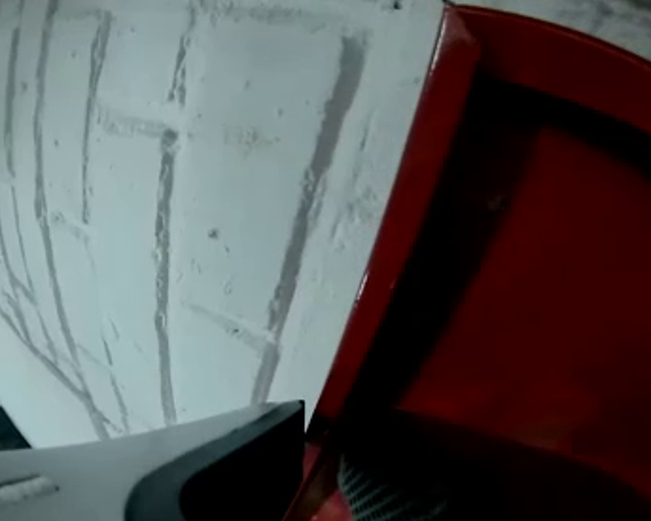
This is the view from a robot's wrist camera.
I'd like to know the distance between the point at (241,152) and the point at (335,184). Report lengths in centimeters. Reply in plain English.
Taking depth into account, the point at (241,152) and the point at (335,184) are 4.2 cm apart.
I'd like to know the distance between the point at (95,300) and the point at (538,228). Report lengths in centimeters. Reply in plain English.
Taking depth into account, the point at (95,300) and the point at (538,228) are 28.3 cm apart.
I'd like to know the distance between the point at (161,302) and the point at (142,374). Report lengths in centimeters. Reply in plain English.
Taking depth into account, the point at (161,302) and the point at (142,374) are 9.1 cm apart.
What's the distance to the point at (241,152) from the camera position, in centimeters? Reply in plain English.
The distance between the lens and the point at (241,152) is 11.2 cm.
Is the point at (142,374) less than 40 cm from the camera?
yep
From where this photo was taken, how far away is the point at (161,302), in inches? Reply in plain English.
Along the camera's viewing axis, the point at (161,302) is 6.3 in out.
